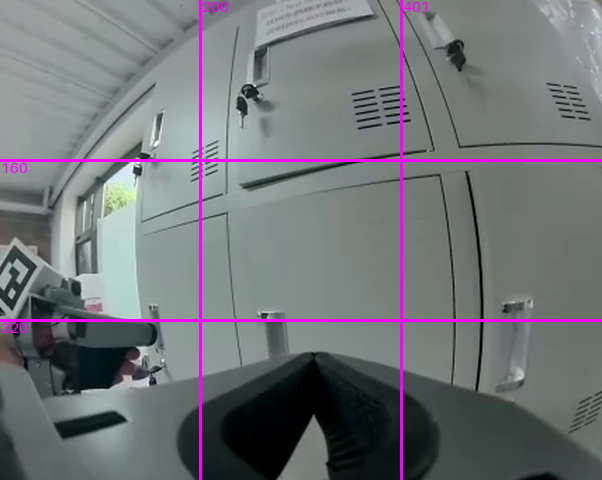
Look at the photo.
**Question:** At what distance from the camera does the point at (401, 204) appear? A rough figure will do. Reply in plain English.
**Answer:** The depth is 9 inches.

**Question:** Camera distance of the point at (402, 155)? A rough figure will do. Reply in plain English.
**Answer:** Roughly 9 inches.

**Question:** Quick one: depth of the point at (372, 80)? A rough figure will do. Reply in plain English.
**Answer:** Roughly 9 inches from the viewpoint.

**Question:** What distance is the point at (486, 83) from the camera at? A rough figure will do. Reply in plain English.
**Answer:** That's 7 inches.

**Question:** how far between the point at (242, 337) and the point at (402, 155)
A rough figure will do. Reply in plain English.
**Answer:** Approximately 13 inches.

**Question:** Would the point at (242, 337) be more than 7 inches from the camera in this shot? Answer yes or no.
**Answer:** yes

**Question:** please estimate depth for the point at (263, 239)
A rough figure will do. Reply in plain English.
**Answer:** About 11 inches.

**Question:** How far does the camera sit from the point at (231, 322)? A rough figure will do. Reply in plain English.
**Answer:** About 12 inches from the camera.

